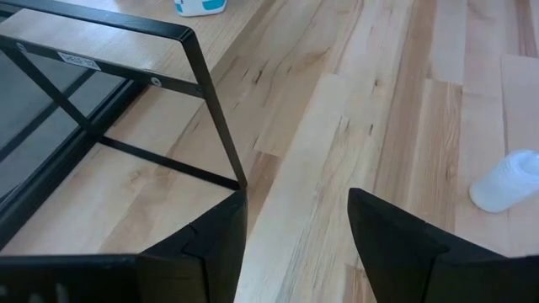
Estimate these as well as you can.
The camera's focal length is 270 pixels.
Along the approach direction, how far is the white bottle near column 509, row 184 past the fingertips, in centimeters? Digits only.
10.3
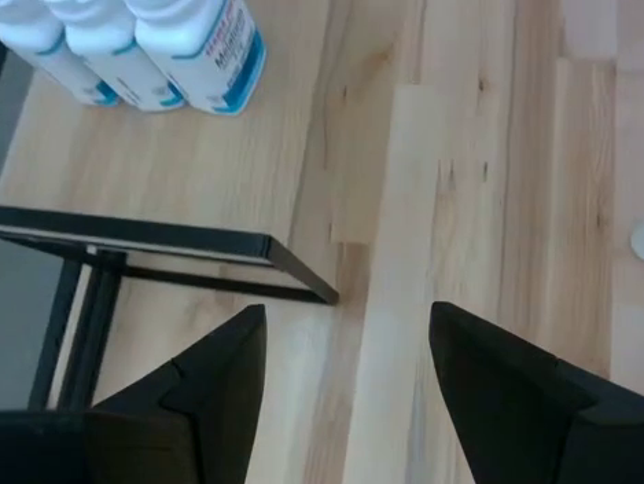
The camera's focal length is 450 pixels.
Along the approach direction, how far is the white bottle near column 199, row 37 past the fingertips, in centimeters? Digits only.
12.0
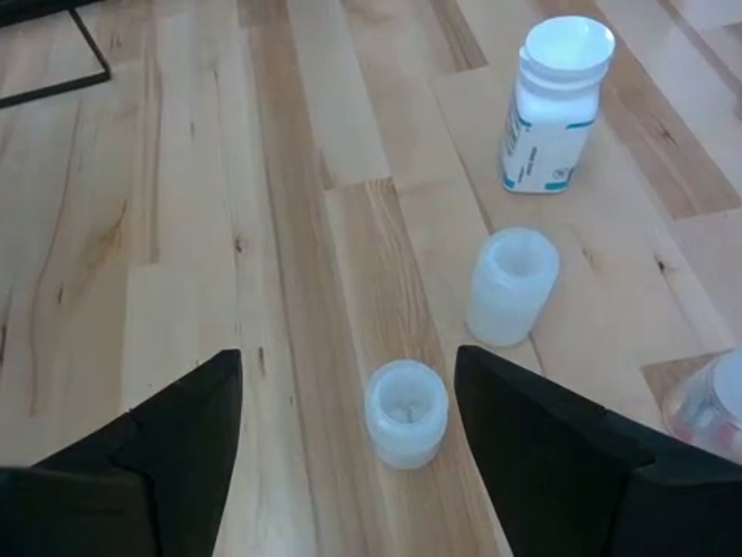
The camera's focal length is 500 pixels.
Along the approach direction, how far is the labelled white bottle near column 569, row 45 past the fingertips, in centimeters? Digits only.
15.9
